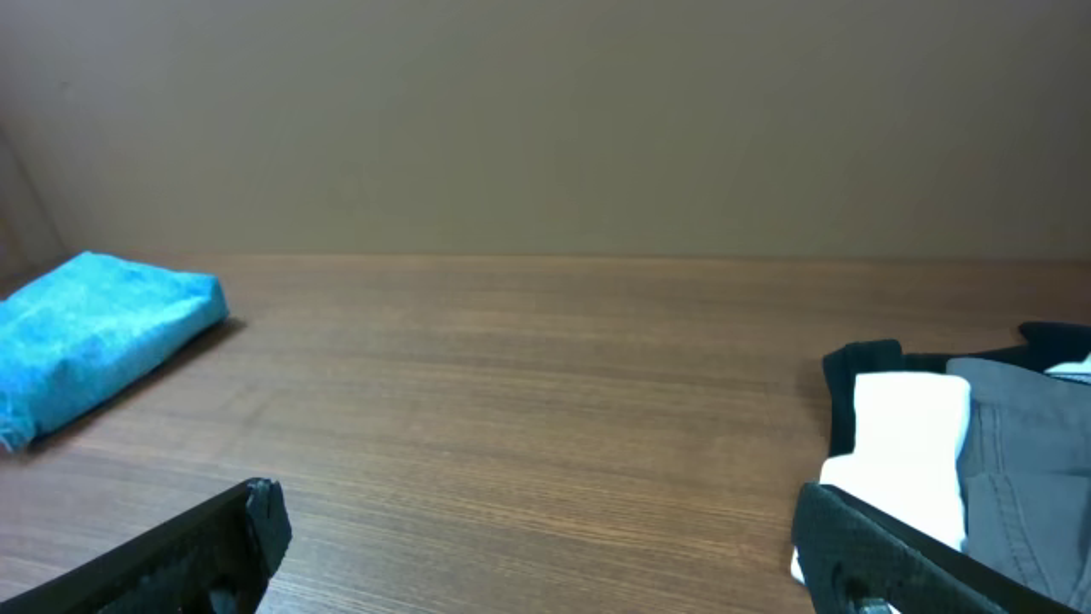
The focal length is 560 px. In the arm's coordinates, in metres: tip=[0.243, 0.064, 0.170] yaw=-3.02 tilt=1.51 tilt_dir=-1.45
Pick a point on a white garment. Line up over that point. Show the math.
White garment: at (899, 474)
Going straight down, the gripper lands: below the picture
Offset right in the picture ~ 0.169 m
Offset up in the picture ~ 0.141 m
Picture right, in the arm's axes = (cos(yaw), sin(yaw)) = (cos(-3.02), sin(-3.02)) = (-0.993, -0.121)
Picture up, in the arm's axes = (-sin(yaw), cos(yaw)) = (0.121, -0.993)
Move = offset right * picture right + offset up * picture up = 0.169 * (-0.993, -0.121) + 0.141 * (0.121, -0.993) = (-0.151, -0.160) m
Goal = tip + move = (0.243, 0.064) + (-0.151, -0.160) = (0.092, -0.096) m
Distance to move = sqrt((-0.151)**2 + (-0.160)**2) = 0.220 m
Lined up before the move (within 0.02 m)? 0.220 >= 0.02, so no
